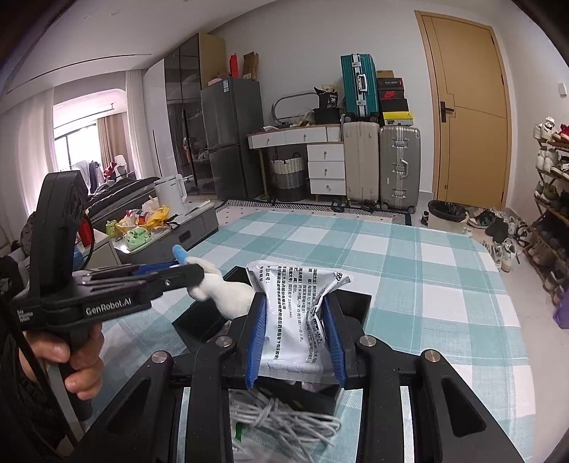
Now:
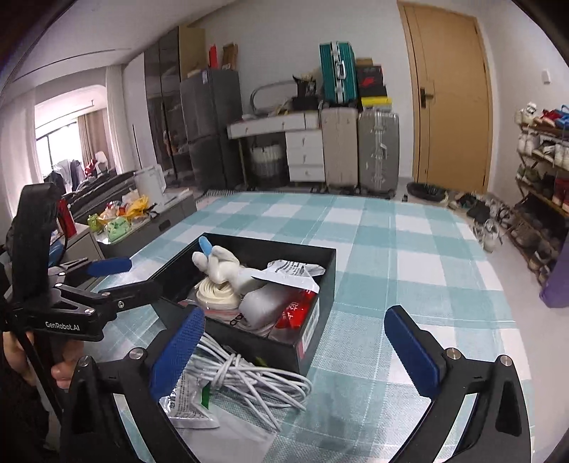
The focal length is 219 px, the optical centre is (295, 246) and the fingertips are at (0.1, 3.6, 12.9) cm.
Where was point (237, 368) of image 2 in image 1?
[276, 413]
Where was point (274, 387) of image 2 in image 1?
[308, 427]
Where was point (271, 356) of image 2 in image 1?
[307, 401]
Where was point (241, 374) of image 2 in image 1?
[279, 417]
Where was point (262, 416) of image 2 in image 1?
[294, 449]
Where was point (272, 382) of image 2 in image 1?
[306, 423]
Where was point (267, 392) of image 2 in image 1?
[301, 430]
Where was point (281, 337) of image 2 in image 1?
[317, 384]
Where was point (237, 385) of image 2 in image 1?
[274, 425]
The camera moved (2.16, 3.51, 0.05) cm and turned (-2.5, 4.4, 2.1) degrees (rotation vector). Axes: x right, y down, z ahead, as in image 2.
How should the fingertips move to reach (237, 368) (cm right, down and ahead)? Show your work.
Same point in image 1: (276, 413)
Lens distortion: too large to triangulate
Depth ≈ 13.6 cm
Right of the camera ≈ -4.2 cm
Down from the camera ≈ 8.8 cm
Offset = (right, down, depth) - fingertips = (-4.2, 8.8, 13.6) - (0.1, 3.6, 12.9) = (-4.3, 5.2, 0.7) cm
Between the fingers? no
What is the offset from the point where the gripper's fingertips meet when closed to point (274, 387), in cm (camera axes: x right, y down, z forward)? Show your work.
Same point in image 1: (308, 427)
Lens distortion: too large to triangulate
Depth ≈ 13.2 cm
Right of the camera ≈ -1.5 cm
Down from the camera ≈ 10.0 cm
Offset = (right, down, depth) - fingertips = (-1.5, 10.0, 13.2) - (0.1, 3.6, 12.9) = (-1.6, 6.4, 0.3) cm
Between the fingers? no
